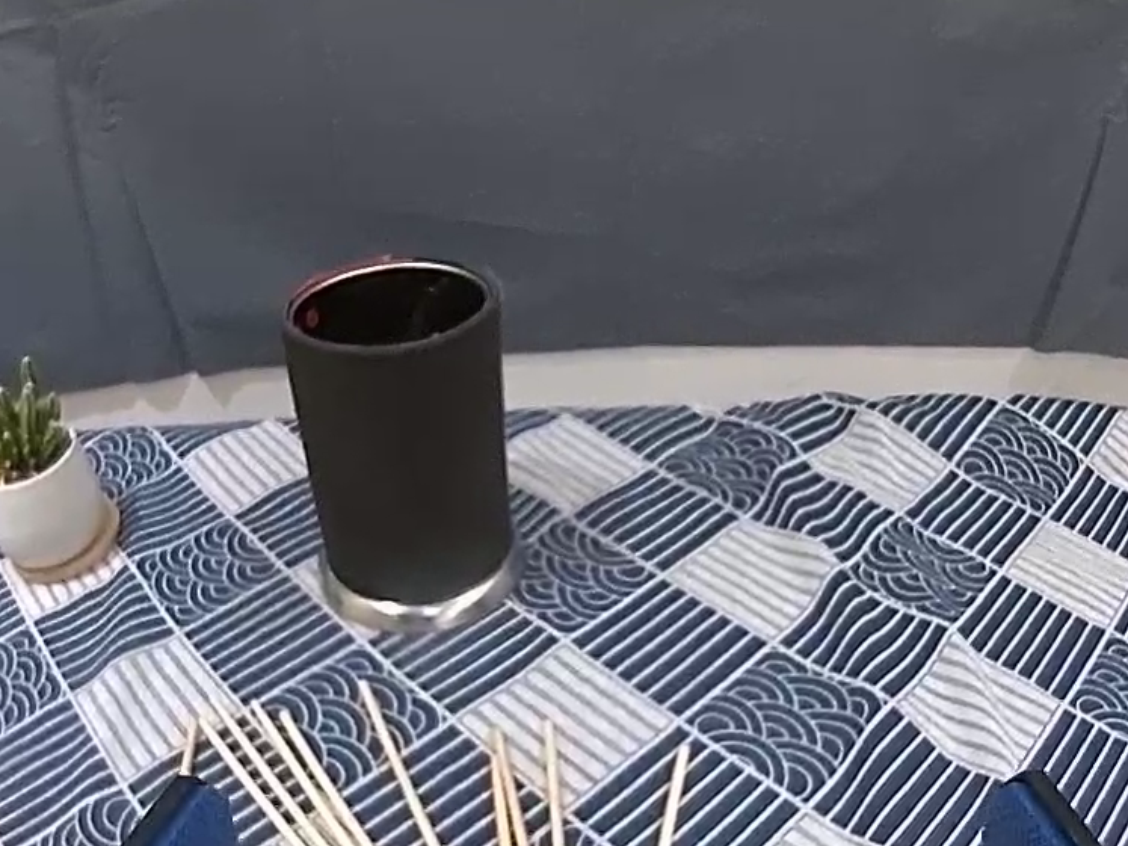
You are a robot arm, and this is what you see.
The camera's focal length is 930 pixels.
Real-world size, the black cylindrical holder @ (393, 348) vs the small potted plant @ (41, 497): the larger one is the black cylindrical holder.
Given the location of the black cylindrical holder @ (393, 348), the move that brings the small potted plant @ (41, 497) there in camera terms is 233 mm to the right, 61 mm up and 79 mm back.
